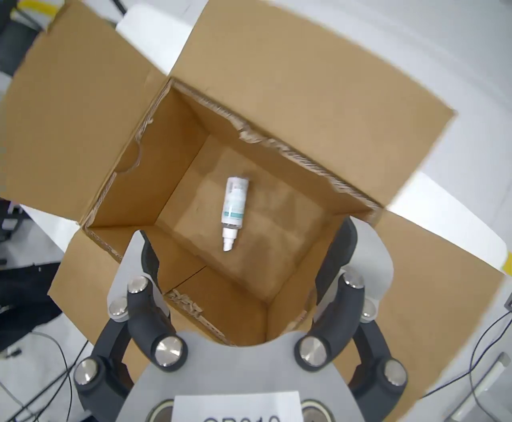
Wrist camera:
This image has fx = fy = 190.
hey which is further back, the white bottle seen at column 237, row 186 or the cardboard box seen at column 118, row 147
the white bottle
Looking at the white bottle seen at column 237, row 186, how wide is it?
4 centimetres
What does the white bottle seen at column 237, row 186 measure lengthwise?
14 centimetres
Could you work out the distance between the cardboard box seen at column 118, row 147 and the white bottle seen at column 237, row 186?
19 centimetres
